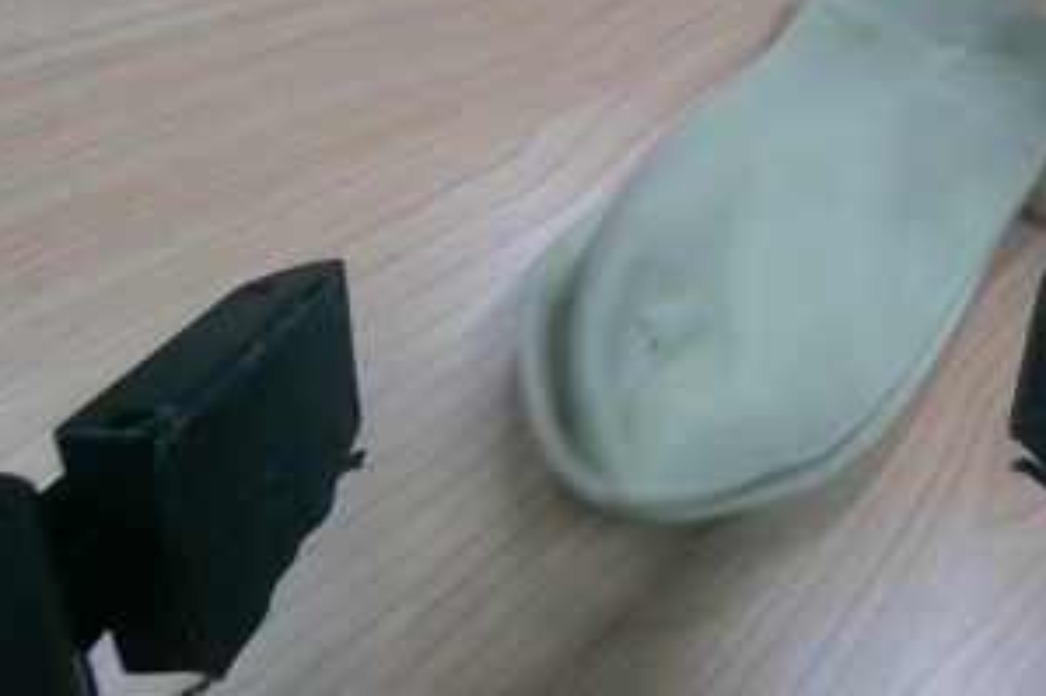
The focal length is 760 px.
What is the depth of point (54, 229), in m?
0.150
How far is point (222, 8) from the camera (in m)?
0.192
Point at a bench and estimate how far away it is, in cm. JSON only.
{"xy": [222, 68], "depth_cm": 18.1}
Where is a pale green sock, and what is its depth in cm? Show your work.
Position in the image: (802, 253)
Endpoints: (681, 123), (925, 374)
Apparent span = √((925 − 681)² + (374 − 123)²) = 350 px
Actual span ≈ 8.0 cm
Distance = focal length × actual span ÷ apparent span = 760 × 8.0 ÷ 350 = 17.4 cm
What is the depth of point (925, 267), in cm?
16.9
